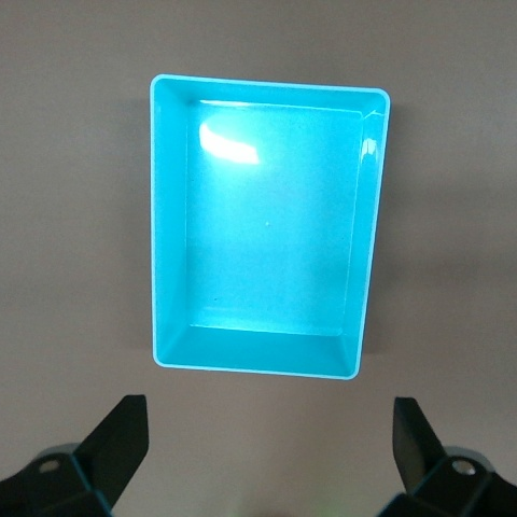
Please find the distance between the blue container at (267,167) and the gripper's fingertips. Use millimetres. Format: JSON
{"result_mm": 412}
